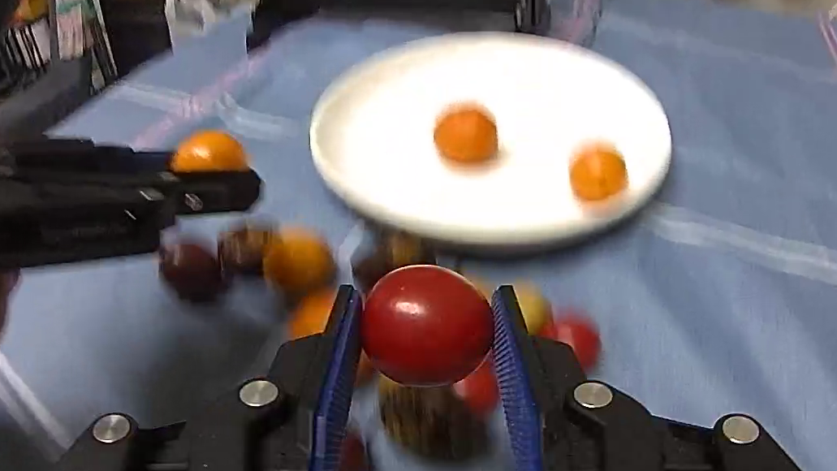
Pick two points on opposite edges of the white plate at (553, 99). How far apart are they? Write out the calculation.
Actual size ≈ 24.9 cm
Edges: (310, 132), (671, 147)
Size in pixels = sqrt((671 - 310)^2 + (147 - 132)^2) = 361 px
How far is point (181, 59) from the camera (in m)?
0.59
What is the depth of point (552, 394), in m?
0.08
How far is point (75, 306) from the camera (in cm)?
26.9
